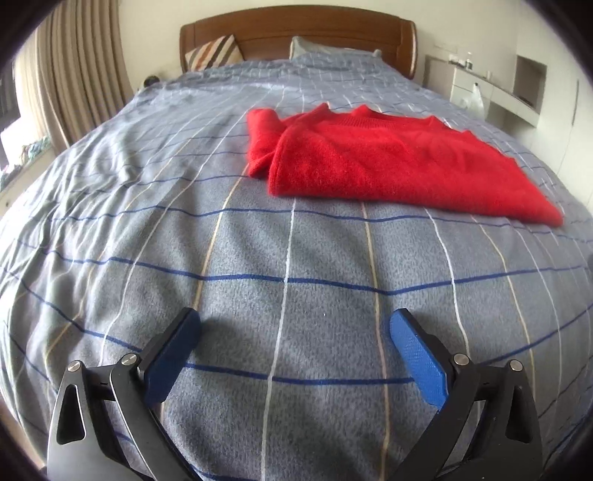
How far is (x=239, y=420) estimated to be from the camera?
6.9cm

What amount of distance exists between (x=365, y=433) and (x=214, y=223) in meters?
0.142

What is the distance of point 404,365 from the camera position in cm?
8.0

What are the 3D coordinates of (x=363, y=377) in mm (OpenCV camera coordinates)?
(28, 54, 79)

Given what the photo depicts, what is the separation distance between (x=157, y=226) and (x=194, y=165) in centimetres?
9.4

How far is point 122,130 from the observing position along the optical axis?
0.350 metres

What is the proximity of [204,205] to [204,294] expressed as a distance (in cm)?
7.8

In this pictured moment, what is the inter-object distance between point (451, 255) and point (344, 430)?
0.112 m

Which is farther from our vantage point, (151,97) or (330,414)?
(151,97)

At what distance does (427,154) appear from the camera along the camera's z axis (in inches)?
6.75

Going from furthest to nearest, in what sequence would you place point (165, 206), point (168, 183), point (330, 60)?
point (330, 60) → point (168, 183) → point (165, 206)

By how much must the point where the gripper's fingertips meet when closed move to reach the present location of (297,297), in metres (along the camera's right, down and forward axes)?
(0.002, -0.011, -0.025)

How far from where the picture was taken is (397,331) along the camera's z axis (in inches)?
3.40

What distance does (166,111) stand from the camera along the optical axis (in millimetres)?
444

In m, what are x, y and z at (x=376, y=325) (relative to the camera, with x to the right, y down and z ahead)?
(0.037, 0.036, 0.094)

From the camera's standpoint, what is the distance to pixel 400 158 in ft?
0.538

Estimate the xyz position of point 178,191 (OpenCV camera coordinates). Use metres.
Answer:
(-0.099, -0.047, 0.175)

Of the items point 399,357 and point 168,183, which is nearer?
point 399,357

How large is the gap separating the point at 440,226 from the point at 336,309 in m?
0.095

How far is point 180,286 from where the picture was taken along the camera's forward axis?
11.2cm

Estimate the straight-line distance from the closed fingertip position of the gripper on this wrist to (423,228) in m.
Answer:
0.096

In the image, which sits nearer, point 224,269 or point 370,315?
point 370,315

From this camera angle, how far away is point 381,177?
0.489ft

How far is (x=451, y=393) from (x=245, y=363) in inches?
3.08

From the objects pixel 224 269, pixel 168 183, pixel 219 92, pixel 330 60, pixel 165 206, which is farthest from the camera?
pixel 330 60

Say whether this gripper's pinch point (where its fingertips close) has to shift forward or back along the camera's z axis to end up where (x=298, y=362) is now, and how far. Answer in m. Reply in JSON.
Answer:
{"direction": "back", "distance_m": 0.045}

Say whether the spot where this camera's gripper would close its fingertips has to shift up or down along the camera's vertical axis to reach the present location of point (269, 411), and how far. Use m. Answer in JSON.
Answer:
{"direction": "down", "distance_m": 0.030}
